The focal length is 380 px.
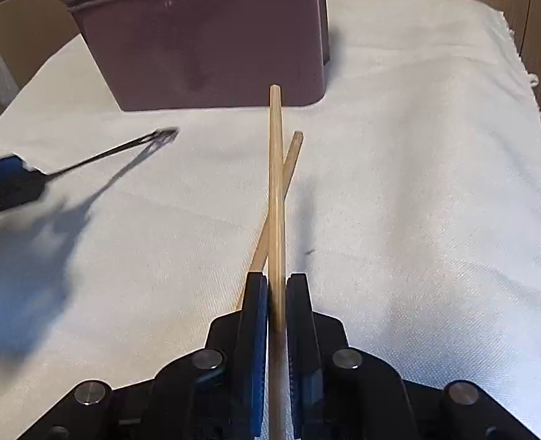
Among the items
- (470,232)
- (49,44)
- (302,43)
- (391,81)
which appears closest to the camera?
(470,232)

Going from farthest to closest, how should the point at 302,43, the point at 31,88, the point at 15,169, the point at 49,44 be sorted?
the point at 49,44
the point at 31,88
the point at 302,43
the point at 15,169

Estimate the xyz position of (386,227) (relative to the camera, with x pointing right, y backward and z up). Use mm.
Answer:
(59, -189, -4)

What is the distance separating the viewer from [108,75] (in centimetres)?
27.0

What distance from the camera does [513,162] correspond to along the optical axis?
0.19 meters

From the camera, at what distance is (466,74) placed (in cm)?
23.9

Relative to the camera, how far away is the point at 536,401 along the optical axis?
119mm

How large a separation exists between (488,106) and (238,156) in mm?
172

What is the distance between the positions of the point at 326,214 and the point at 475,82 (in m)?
0.15

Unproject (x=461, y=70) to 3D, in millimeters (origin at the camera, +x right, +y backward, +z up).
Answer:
(144, -244, 109)

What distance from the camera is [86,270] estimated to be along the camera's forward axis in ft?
0.68

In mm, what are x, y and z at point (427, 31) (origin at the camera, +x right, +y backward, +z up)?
(141, -289, 165)

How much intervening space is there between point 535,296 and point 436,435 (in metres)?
0.12

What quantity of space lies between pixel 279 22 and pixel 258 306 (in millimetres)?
178

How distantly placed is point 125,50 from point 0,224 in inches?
6.66

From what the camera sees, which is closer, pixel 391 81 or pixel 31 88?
pixel 391 81

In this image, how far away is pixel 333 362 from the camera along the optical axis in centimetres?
7.9

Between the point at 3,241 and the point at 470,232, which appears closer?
the point at 470,232

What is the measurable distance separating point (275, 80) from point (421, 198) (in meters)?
0.13

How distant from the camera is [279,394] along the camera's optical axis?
114 millimetres

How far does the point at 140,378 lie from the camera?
0.16m

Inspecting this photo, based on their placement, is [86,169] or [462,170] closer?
[462,170]

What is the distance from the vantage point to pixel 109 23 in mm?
227
